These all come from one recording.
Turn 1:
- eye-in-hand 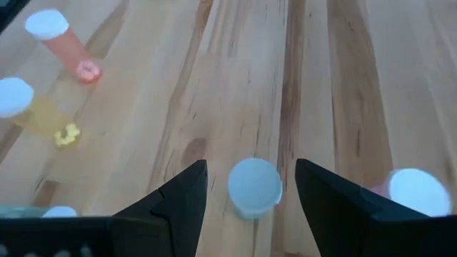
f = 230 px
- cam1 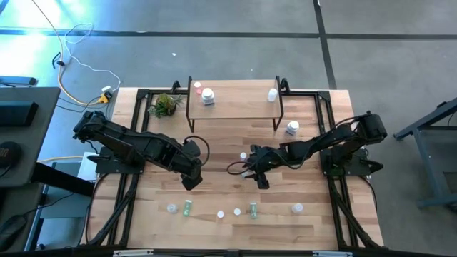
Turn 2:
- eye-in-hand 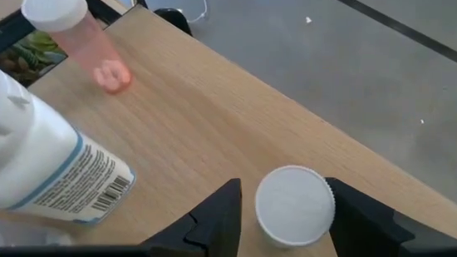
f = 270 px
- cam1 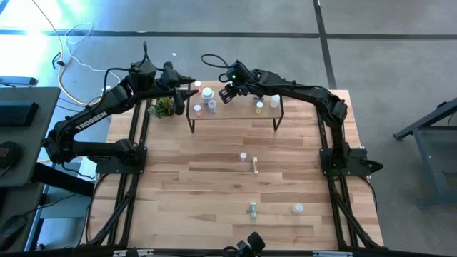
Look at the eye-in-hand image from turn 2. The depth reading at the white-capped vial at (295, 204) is 8.6 cm.
